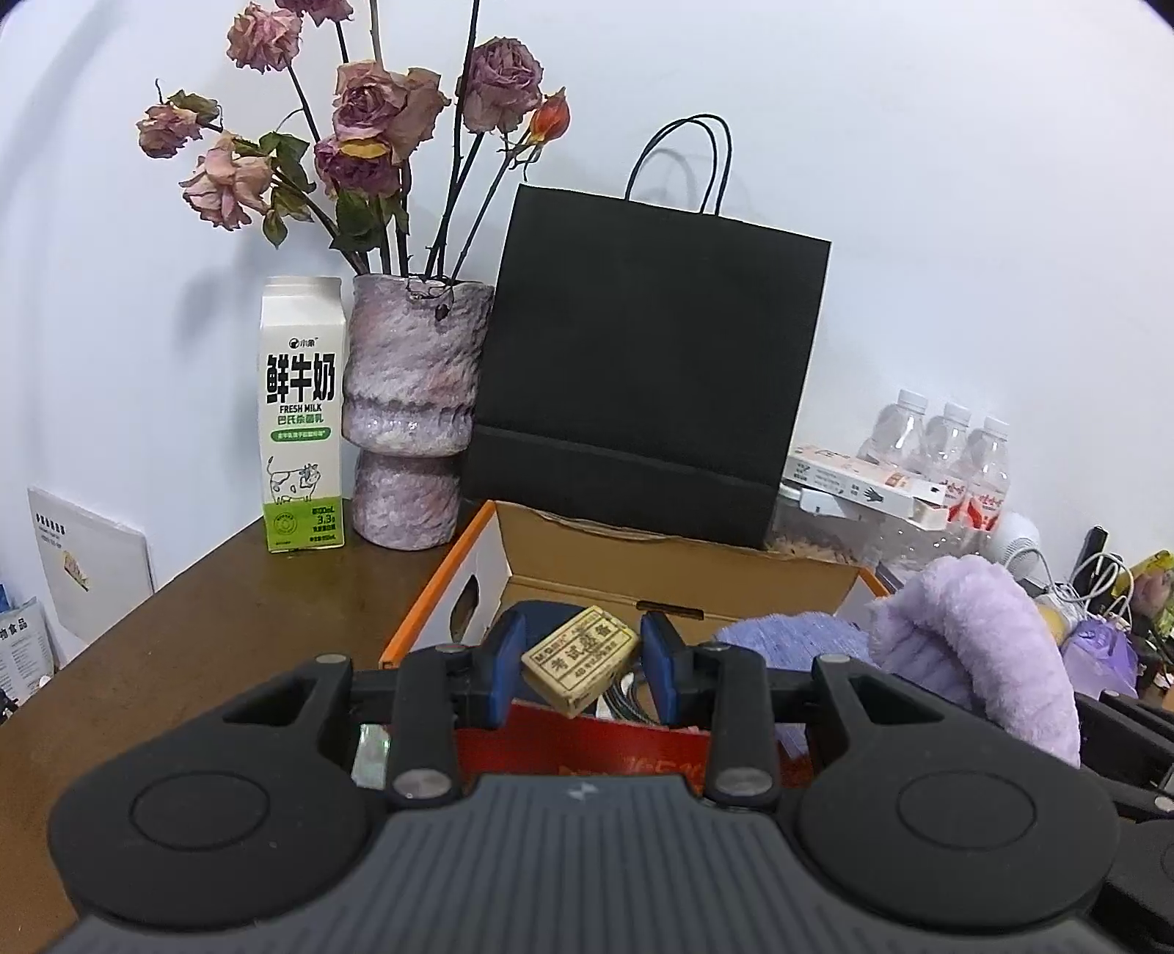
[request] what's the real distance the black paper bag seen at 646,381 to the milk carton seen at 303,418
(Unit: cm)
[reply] 27.6 centimetres.
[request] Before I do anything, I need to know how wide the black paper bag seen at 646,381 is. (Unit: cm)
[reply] 24.8 centimetres.
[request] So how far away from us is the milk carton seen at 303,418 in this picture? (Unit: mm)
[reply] 399 millimetres.
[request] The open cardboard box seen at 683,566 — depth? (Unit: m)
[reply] 0.439 metres.
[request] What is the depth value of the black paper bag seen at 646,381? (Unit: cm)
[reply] 41.3 centimetres.
